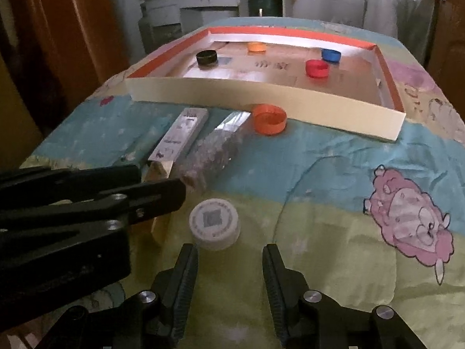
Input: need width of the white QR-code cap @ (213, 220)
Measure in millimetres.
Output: About 28 millimeters.
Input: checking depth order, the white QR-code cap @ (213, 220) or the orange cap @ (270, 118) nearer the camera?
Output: The white QR-code cap.
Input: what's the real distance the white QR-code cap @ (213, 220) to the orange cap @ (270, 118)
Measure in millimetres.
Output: About 112 millimeters.
